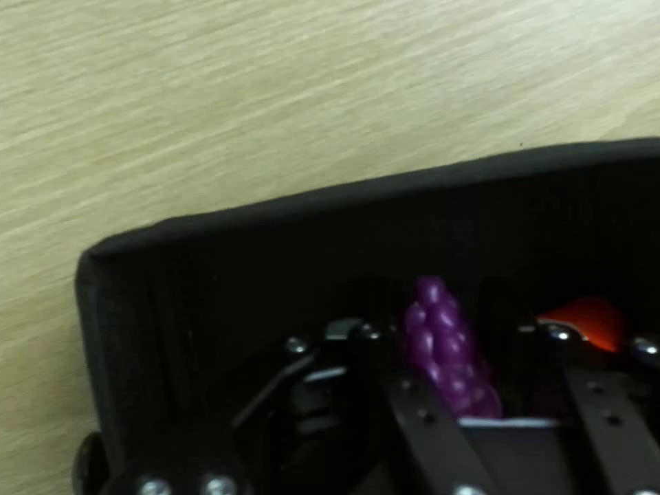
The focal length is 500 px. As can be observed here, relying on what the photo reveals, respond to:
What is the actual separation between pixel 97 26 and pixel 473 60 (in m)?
0.133

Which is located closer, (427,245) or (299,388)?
(299,388)

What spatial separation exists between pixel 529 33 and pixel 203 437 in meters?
0.181

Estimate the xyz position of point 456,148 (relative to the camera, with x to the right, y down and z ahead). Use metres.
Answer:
(0.048, -0.038, 0.192)

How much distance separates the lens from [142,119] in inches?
6.96

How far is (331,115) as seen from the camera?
0.185m

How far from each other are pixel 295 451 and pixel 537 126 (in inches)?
5.95

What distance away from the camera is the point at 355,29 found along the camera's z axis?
18.2 centimetres

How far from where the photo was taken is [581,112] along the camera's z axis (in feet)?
0.643

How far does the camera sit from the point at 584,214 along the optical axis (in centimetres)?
18.9

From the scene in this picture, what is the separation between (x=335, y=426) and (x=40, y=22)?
0.159 meters

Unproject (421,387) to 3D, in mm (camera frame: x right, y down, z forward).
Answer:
(18, 27, 97)

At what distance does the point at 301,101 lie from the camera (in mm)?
183

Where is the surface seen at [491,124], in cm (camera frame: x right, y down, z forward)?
(6.2, -4.7, 19.2)

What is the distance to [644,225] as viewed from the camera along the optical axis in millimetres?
159

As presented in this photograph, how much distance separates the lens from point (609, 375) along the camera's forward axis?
3.94 inches

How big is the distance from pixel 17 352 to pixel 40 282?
2.7 centimetres

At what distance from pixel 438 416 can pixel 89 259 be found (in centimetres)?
8.6

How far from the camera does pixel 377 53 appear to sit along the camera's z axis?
0.184m

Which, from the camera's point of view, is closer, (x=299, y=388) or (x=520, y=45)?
(x=299, y=388)
